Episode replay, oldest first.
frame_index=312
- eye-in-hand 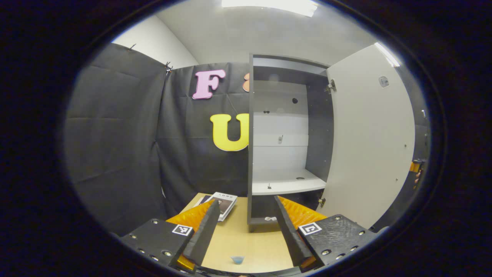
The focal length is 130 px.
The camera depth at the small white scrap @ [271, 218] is 12 centimetres.
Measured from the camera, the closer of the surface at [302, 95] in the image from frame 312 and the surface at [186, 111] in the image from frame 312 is the surface at [302, 95] in the image from frame 312.
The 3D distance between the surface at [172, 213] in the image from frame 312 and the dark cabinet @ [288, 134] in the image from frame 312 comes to 34 centimetres.
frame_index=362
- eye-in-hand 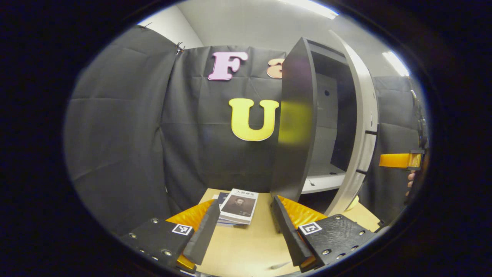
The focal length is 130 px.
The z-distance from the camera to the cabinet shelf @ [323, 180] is 11 centimetres.
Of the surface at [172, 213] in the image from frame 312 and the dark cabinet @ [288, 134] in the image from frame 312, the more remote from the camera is the surface at [172, 213] in the image from frame 312.
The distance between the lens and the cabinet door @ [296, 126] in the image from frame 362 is 11 centimetres.
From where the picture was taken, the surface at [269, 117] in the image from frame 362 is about 20 centimetres away.
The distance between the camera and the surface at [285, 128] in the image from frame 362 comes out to 14 centimetres.
